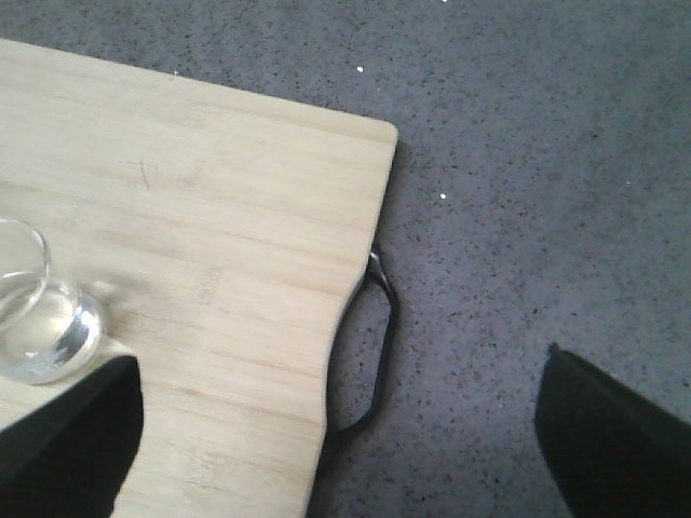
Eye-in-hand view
Prompt: how far ahead of the gripper tips is the pale wooden board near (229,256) along its axis
a) 7.4 cm
b) 14.1 cm
c) 3.9 cm
d) 2.1 cm
Response: b) 14.1 cm

Prompt: Do we move right or left to line up with the pale wooden board?
a) left
b) right
Response: a) left

